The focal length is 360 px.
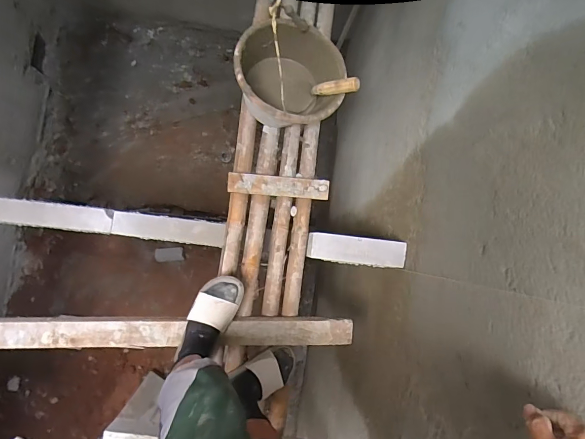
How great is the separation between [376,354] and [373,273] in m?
0.280

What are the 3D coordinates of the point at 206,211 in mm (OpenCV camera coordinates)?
(-635, -58, 2658)

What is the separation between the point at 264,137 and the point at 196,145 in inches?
67.31

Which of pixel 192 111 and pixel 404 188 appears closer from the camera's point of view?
pixel 404 188

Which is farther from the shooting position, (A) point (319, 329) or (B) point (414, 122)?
(B) point (414, 122)

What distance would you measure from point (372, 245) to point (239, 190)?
409mm

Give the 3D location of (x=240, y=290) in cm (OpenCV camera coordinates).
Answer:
(-13.8, 18.8, 94.7)

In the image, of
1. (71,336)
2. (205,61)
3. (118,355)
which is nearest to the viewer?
(71,336)

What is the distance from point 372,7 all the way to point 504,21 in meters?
1.379

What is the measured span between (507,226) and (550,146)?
0.477 feet

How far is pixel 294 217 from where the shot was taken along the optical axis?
1.085m

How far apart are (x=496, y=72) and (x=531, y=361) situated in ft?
1.766

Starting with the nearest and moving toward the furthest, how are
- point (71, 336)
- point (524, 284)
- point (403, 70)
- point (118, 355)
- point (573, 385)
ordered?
point (573, 385), point (524, 284), point (71, 336), point (403, 70), point (118, 355)

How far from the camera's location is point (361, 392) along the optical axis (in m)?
1.268

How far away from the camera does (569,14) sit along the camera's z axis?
0.546 m

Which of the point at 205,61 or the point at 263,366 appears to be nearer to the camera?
the point at 263,366

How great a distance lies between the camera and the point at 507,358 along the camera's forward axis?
0.571 meters

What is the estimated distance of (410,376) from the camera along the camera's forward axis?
34.96 inches

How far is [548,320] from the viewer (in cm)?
50.8

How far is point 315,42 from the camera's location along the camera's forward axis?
94.0cm

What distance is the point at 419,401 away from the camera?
2.724 feet

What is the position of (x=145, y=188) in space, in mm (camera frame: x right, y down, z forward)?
(-1089, -228, 2669)

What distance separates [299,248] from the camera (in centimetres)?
107.5
